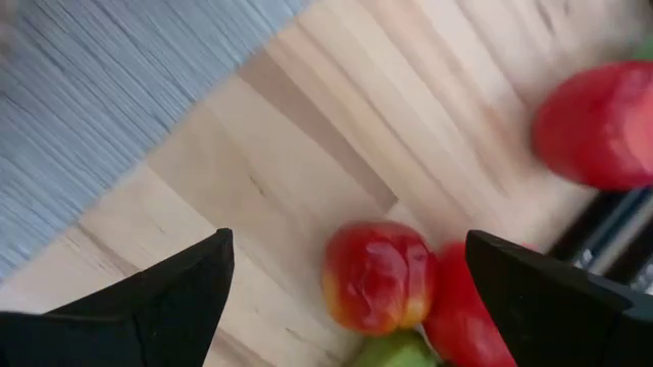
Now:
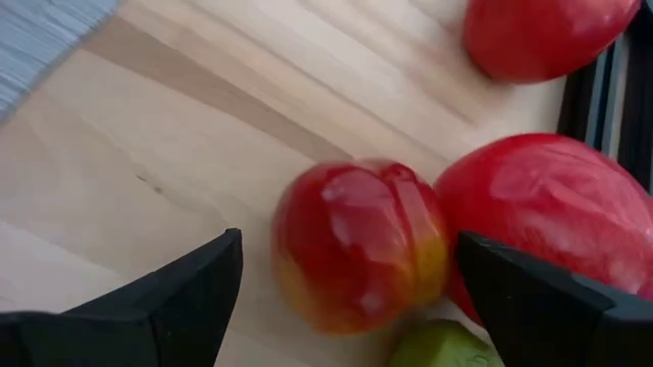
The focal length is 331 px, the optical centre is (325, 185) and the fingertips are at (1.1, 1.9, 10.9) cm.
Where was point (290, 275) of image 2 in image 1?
[329, 285]
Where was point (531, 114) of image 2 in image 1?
[560, 198]
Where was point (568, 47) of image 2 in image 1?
[605, 175]
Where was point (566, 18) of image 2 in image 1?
[609, 151]
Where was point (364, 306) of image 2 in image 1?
[365, 322]
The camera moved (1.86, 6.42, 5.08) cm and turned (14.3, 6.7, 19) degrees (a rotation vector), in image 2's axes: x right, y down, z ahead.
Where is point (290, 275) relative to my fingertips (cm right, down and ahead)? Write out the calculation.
Match in image 1: (329, 285)
Lens distortion: small
With the camera's turn undone = (329, 285) rotated by (-14.3, -6.7, -19) degrees = (340, 382)
Parallax in y = 382 - 275 = 107 px
Pixels from centre = 382 - 185 = 197 px
Depth = (focal length * move down - pixels from centre * move ahead) / parallax = (331 * 6.42 - 197 * 5.08) / 107 = (2125.02 - 1000.76) / 107 = 1124.26 / 107 = 10.5 cm
Right of the camera = (x - centre x) * depth / focal length = (290 - 325) * 10.5 / 331 = -1.1 cm
Down from the camera = (y - centre y) * depth / focal length = (275 - 185) * 10.5 / 331 = 2.9 cm
From the fingertips = (right, down, depth) - fingertips = (-1.1, 2.9, 10.5) - (1.1, 1.9, 10.9) = (-2.2, 1.0, -0.4) cm
Would closing now pinch that exact spot? maybe
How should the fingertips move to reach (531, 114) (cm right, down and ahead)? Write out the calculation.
Match in image 1: (560, 198)
Lens distortion: small
With the camera's turn undone = (560, 198) rotated by (-14.3, -6.7, -19) degrees = (514, 210)
Parallax in y = 210 - 114 = 96 px
Pixels from centre = 210 - 185 = 25 px
Depth = (focal length * move down - pixels from centre * move ahead) / parallax = (331 * 6.42 - 25 * 5.08) / 96 = (2125.02 - 127) / 96 = 1998.02 / 96 = 20.8 cm
Right of the camera: about 13.1 cm
Down from the camera: about -4.5 cm
From the fingertips = (right, down, depth) - fingertips = (13.1, -4.5, 20.8) - (1.1, 1.9, 10.9) = (12.0, -6.4, 9.9) cm
Would closing now pinch that exact spot? no
